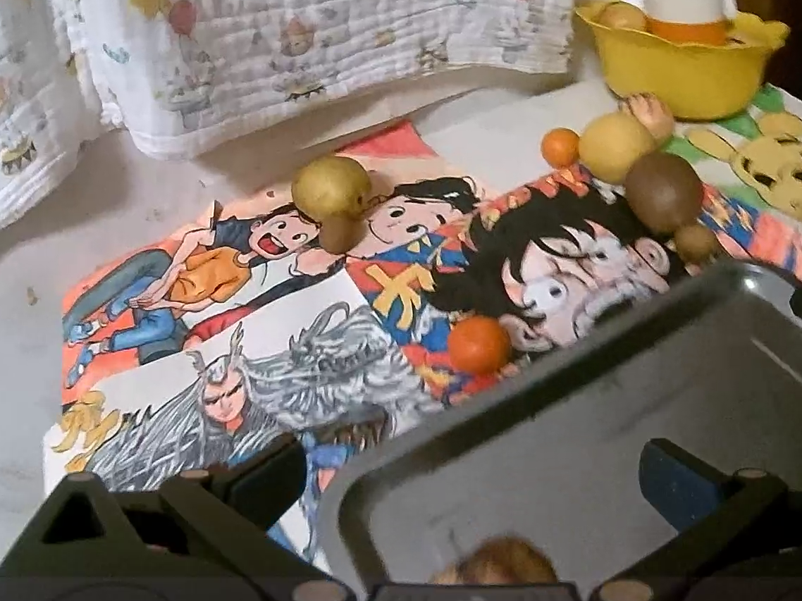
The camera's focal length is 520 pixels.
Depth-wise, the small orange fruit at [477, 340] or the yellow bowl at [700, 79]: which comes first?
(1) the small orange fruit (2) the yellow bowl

1

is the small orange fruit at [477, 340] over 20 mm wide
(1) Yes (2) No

1

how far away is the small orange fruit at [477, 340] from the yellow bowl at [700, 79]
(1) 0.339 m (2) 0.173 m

1

